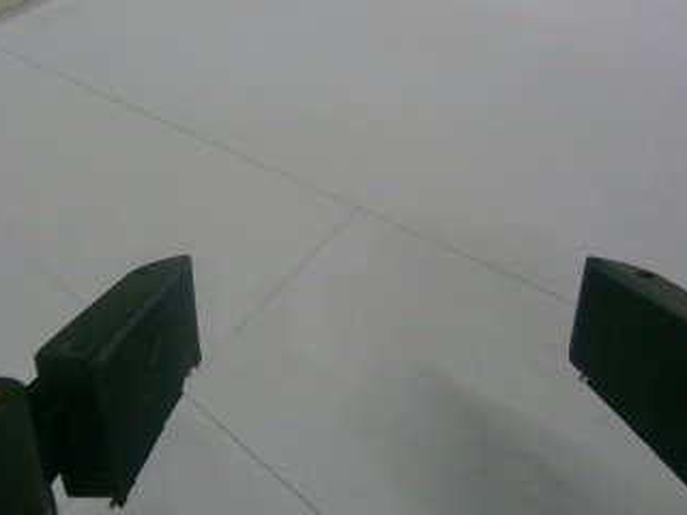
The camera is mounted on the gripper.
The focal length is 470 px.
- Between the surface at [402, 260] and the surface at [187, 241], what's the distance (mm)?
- 85 millimeters
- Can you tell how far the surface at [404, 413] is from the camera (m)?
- 0.132 meters
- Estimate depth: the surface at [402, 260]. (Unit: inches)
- 6.6 inches
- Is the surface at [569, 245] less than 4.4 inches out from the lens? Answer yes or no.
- No
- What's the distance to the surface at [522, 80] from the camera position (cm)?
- 23.1 centimeters
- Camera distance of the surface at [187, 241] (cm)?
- 18.5 centimeters
